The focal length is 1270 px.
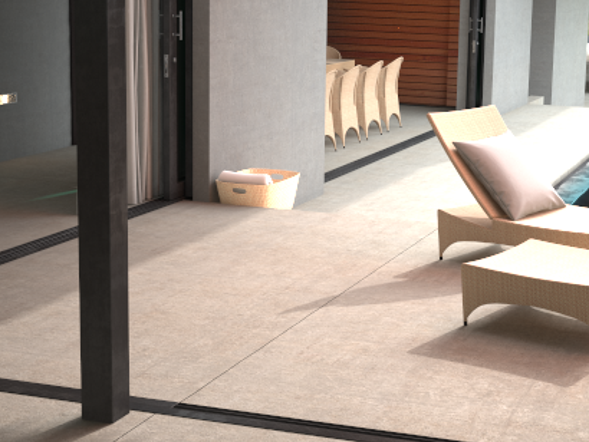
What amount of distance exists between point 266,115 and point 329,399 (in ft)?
16.2

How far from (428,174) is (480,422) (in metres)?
7.46

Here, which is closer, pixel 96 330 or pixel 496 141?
pixel 96 330

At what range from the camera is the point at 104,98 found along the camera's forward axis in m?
4.34

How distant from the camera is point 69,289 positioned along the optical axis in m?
6.48

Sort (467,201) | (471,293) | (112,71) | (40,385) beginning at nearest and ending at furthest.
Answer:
(112,71)
(40,385)
(471,293)
(467,201)

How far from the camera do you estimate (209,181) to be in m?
8.77

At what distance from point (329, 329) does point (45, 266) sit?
189 cm

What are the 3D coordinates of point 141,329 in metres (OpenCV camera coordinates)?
(-0.68, 0.48, 5.79)

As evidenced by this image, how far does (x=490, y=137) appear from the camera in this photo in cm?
739

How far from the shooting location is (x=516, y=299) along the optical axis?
5.67 m

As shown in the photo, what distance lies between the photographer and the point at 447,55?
68.9 ft

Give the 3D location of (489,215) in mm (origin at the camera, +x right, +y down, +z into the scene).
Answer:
(1066, -27, 6895)

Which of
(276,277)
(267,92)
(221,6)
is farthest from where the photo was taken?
(267,92)

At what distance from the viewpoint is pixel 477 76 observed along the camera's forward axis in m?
16.4

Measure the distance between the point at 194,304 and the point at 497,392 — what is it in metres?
1.81

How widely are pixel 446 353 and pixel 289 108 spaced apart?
4815mm

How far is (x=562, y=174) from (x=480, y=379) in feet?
24.0

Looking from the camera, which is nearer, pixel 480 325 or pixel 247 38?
pixel 480 325

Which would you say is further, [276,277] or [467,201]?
[467,201]

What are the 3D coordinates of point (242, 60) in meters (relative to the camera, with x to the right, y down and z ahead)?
(-0.37, -1.14, 9.09)

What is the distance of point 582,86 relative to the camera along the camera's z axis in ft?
75.1

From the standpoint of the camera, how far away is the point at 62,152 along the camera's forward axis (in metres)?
10.8
